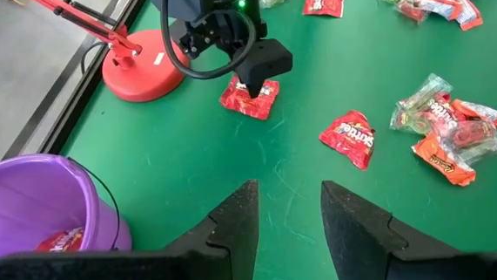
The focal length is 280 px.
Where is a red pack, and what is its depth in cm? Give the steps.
Pixel: (348, 136)
Edge pixels: (333, 121), (372, 149)
Apparent size = √((372 - 333)² + (149 - 121)²) = 48 px
Real size ≈ 6.9 cm
Depth = focal length · real size / apparent size = 280 · 6.9 / 48 = 40.2 cm
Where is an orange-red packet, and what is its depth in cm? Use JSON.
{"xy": [430, 149], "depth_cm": 37.3}
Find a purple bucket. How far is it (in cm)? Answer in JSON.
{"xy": [43, 201], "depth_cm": 32.4}
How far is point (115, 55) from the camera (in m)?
0.48
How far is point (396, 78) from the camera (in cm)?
45.2
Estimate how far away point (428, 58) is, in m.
0.47
